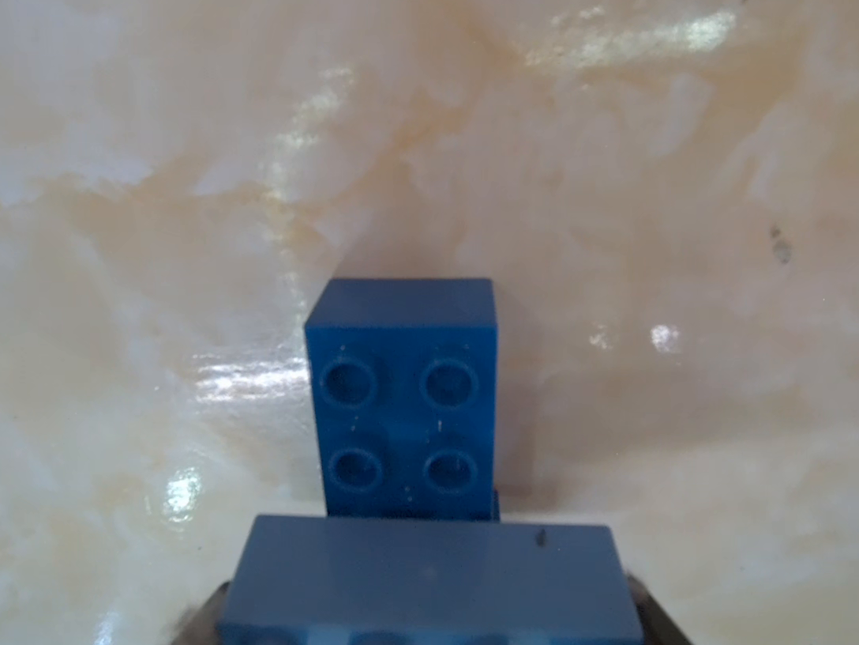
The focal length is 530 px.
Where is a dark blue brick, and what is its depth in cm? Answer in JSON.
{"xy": [399, 337], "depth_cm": 8.5}
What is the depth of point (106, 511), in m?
0.131
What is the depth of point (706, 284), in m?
0.101
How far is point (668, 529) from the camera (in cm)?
12.3
